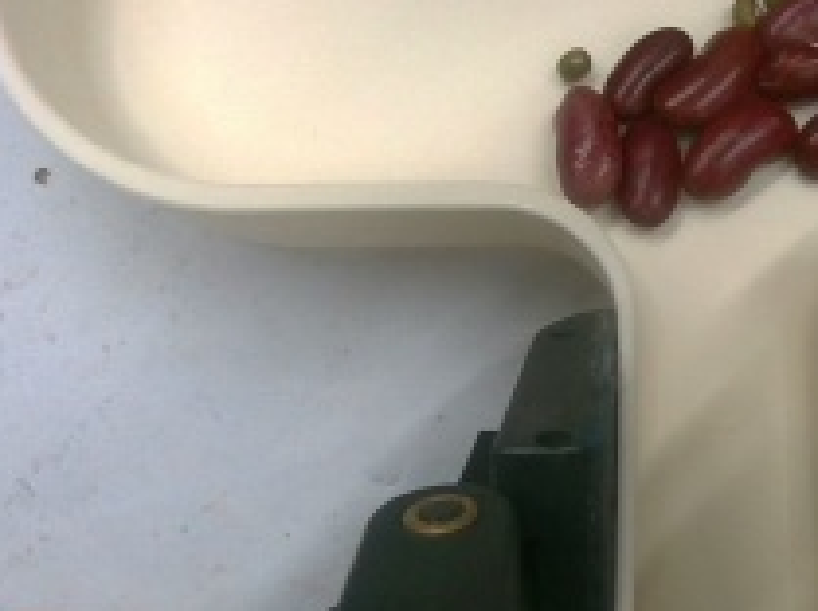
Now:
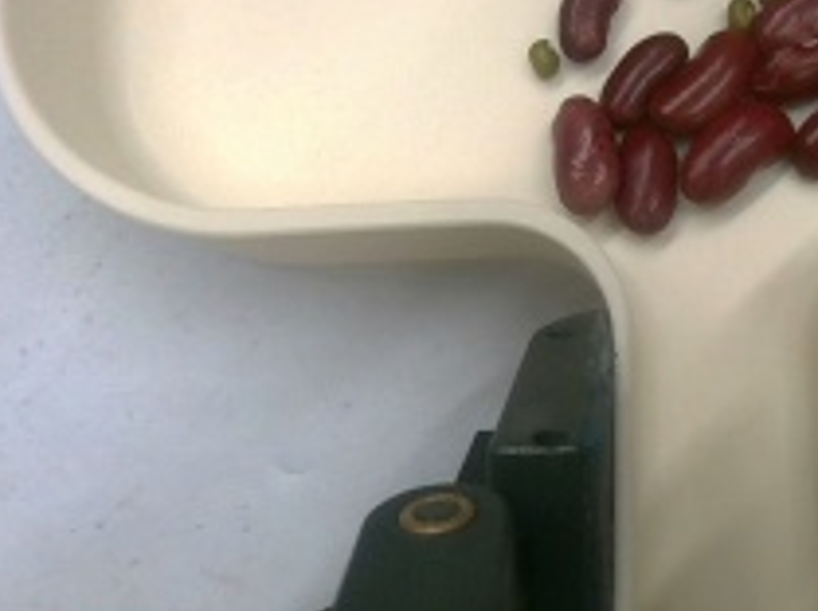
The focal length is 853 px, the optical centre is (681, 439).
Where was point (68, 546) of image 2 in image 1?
[77, 536]
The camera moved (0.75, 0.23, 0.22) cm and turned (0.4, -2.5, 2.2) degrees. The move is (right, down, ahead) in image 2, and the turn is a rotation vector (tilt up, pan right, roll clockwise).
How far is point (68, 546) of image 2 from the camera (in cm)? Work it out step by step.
Same point in image 1: (77, 536)
Lens distortion: small
Without the rotation = (77, 536) rotated by (-0.4, 2.5, -2.2) degrees = (135, 561)
Disparity in x = 135 - 68 = 67 px
Pixels from centre = 135 - 681 = -546 px
Depth = (focal length * move right - pixels from centre * move ahead) / disparity = (853 * 0.75 - (-546) * 0.22) / 67 = (639.75 - (-120.12)) / 67 = 759.87 / 67 = 11.3 cm
